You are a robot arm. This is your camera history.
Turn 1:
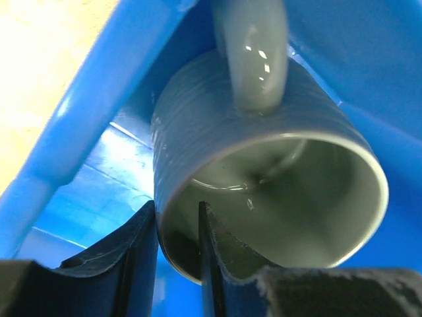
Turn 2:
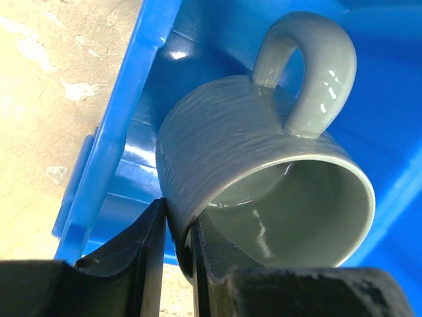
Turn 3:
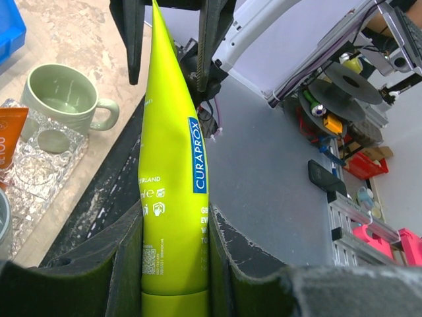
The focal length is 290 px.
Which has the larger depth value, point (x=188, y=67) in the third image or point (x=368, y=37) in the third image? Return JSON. {"answer": "point (x=368, y=37) in the third image"}
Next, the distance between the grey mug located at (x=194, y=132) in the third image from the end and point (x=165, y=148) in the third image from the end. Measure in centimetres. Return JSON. {"answer_cm": 2}
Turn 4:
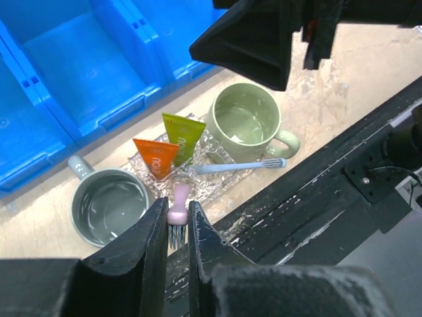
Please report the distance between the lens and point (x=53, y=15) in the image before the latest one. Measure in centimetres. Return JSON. {"answer_cm": 56}
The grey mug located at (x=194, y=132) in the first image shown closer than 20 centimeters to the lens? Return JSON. {"answer": true}
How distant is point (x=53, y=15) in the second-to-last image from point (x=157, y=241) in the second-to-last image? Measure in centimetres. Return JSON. {"answer_cm": 63}
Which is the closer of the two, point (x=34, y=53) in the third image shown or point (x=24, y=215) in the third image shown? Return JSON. {"answer": "point (x=24, y=215) in the third image shown"}
